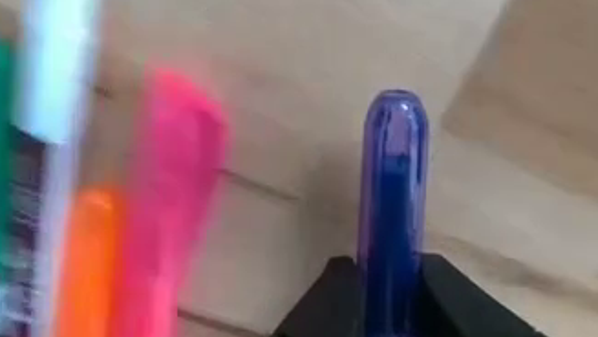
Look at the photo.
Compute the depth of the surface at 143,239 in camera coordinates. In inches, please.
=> ~4.5in
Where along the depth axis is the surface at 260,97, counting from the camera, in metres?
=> ~0.107m
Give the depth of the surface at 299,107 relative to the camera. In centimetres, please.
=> ~10.7cm
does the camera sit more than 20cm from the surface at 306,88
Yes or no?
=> No
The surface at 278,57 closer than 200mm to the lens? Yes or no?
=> Yes
